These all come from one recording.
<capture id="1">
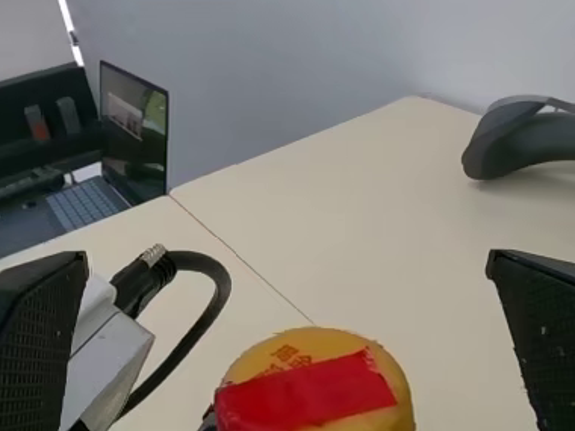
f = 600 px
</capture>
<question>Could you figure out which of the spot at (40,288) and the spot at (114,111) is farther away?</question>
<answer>The spot at (114,111).</answer>
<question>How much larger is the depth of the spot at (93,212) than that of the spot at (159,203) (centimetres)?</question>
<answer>31.8cm.</answer>
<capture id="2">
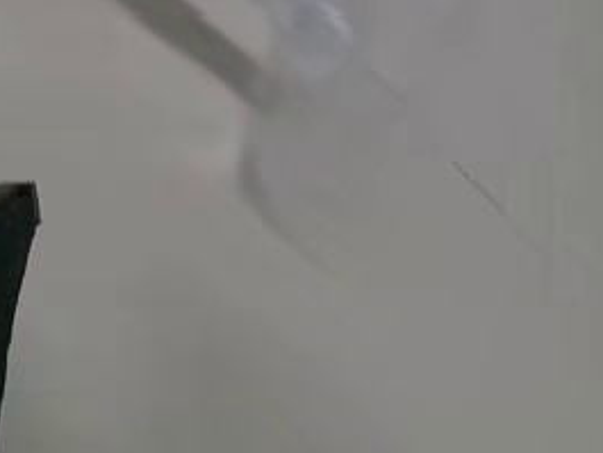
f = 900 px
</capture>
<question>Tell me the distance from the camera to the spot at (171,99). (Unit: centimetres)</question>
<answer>20.2cm.</answer>
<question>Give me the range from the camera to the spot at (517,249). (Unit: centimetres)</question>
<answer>28.8cm.</answer>
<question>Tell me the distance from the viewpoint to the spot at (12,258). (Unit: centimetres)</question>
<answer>9.5cm.</answer>
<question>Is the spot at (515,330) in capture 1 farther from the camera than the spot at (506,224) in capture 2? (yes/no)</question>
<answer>No.</answer>
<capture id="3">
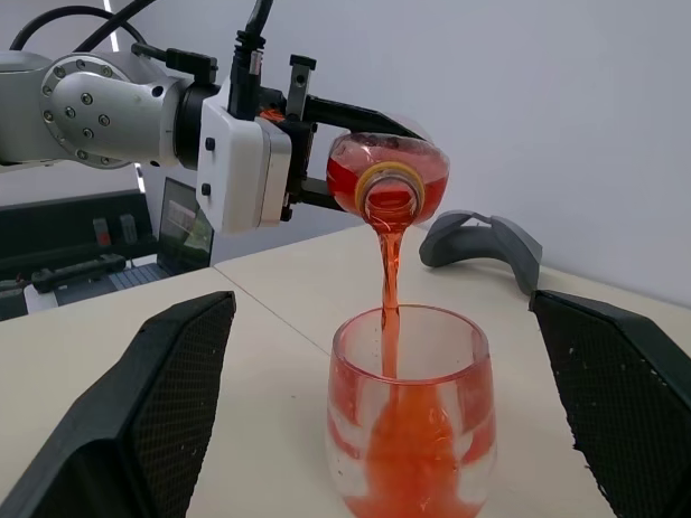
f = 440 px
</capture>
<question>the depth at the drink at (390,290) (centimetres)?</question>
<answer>21.8cm.</answer>
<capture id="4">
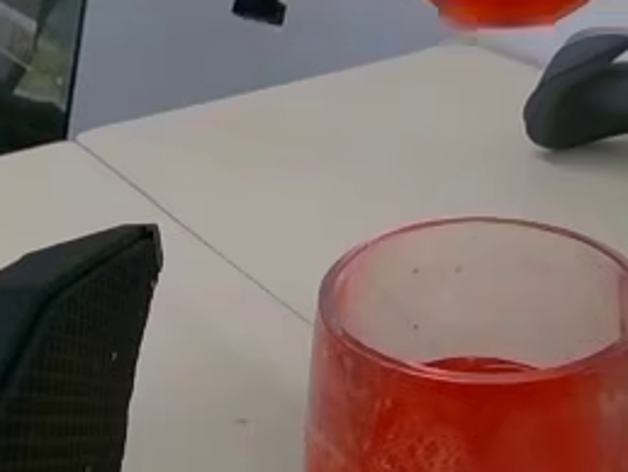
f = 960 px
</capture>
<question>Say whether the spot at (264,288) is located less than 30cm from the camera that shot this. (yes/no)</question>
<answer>No.</answer>
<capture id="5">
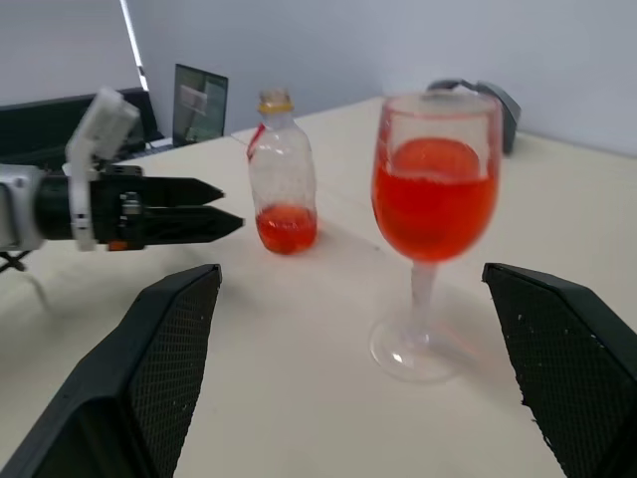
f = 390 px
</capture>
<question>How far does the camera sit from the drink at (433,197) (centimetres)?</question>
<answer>18.5cm.</answer>
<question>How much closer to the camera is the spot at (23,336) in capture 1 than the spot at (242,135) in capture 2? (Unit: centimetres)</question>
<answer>14.1cm.</answer>
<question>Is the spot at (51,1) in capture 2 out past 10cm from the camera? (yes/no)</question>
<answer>Yes.</answer>
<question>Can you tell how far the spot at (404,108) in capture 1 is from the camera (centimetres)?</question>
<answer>83.8cm.</answer>
